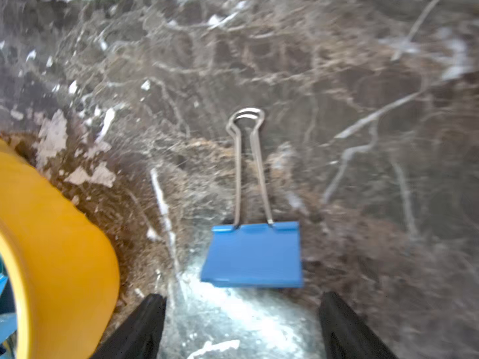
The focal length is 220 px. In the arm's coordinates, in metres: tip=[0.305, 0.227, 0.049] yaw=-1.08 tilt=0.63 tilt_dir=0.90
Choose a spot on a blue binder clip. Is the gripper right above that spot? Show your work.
Blue binder clip: at (252, 254)
Where the gripper would land: (257, 279)
Error right in the picture ~ 0.001 m
Error up in the picture ~ 0.017 m
Picture right, in the arm's axes = (cos(yaw), sin(yaw)) = (cos(-1.08), sin(-1.08)) = (0.471, -0.882)
Picture up, in the arm's axes = (-sin(yaw), cos(yaw)) = (0.882, 0.471)
Move = error right * picture right + error up * picture up = 0.001 * (0.471, -0.882) + 0.017 * (0.882, 0.471) = (0.015, 0.007) m
New position = tip + move = (0.305, 0.227) + (0.015, 0.007) = (0.320, 0.234) m
Length of the move = sqrt(0.015**2 + 0.007**2) = 0.017 m
Lined up (within 0.02 m)? 0.017 < 0.02, so yes
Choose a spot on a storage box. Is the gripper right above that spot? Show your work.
Storage box: at (61, 242)
Where the gripper would land: (257, 279)
Error right in the picture ~ -0.101 m
Error up in the picture ~ 0.020 m
Picture right, in the arm's axes = (cos(yaw), sin(yaw)) = (cos(-1.08), sin(-1.08)) = (0.471, -0.882)
Picture up, in the arm's axes = (-sin(yaw), cos(yaw)) = (0.882, 0.471)
Move = error right * picture right + error up * picture up = -0.101 * (0.471, -0.882) + 0.020 * (0.882, 0.471) = (-0.030, 0.099) m
New position = tip + move = (0.305, 0.227) + (-0.030, 0.099) = (0.275, 0.326) m
Length of the move = sqrt((-0.030)**2 + 0.099**2) = 0.103 m
Lined up (within 0.02 m)? 0.103 >= 0.02, so no
